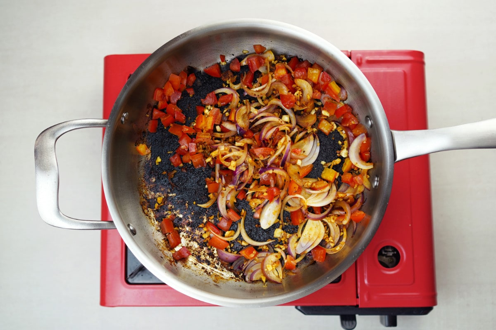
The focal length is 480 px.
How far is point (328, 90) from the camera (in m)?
0.481
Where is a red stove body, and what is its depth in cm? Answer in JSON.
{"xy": [386, 253], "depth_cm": 49.7}
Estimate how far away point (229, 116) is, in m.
0.497
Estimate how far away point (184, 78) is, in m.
0.496
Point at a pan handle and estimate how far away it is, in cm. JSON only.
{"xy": [52, 176], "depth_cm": 44.9}
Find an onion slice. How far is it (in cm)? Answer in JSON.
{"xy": [357, 153], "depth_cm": 47.8}
